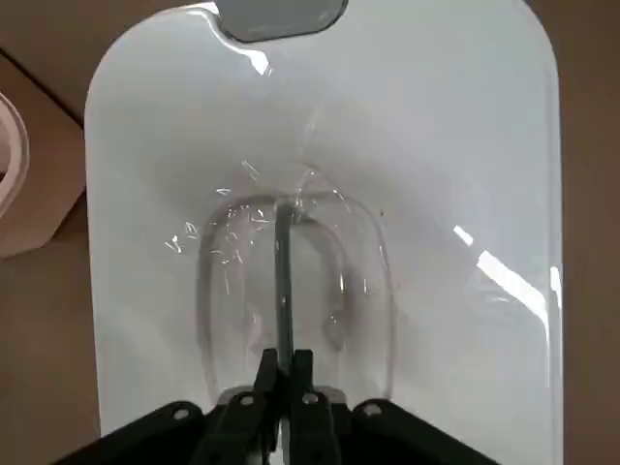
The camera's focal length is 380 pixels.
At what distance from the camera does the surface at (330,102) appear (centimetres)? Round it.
Roughly 18 cm from the viewpoint.

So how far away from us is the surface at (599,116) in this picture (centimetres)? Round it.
32 cm or so.

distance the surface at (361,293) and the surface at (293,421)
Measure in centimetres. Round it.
roughly 9 cm

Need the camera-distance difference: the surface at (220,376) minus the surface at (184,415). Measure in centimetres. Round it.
The surface at (220,376) sits 9 cm further back.

